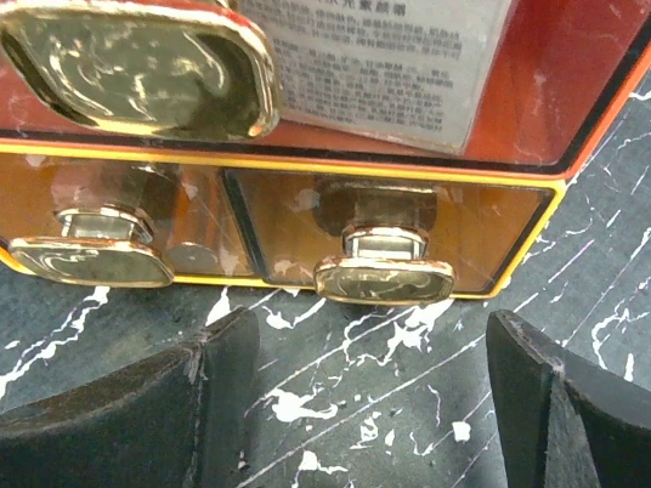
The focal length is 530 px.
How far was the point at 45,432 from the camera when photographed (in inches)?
2.56

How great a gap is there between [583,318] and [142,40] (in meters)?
0.17

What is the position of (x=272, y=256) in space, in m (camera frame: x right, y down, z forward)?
(-0.015, 0.004, 0.165)

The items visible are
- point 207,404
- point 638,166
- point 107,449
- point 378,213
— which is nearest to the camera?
point 107,449

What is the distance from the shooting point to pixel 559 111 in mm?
100

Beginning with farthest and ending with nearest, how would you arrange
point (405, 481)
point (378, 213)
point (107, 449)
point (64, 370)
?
point (64, 370) > point (405, 481) > point (378, 213) > point (107, 449)

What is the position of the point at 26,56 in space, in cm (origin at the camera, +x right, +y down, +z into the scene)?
(-4.5, -2.8, 8.6)

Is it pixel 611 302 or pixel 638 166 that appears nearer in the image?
pixel 611 302

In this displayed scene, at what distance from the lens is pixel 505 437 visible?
0.391ft

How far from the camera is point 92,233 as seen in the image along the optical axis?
0.15 m

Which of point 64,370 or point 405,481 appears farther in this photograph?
point 64,370

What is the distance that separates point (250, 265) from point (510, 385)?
0.09 metres

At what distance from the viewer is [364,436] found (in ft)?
0.54

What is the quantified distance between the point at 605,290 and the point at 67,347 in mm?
190

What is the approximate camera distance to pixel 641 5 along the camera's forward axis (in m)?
0.08

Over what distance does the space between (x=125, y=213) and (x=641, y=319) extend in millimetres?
175

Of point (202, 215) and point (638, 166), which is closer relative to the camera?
point (202, 215)

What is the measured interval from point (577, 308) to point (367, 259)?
3.76 inches

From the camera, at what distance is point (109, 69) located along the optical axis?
87mm

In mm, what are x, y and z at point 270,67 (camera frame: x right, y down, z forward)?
(-8, -27, 84)

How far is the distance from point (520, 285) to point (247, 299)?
99 mm

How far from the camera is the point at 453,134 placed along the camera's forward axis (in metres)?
0.11

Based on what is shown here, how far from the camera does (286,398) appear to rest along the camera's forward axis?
172 mm
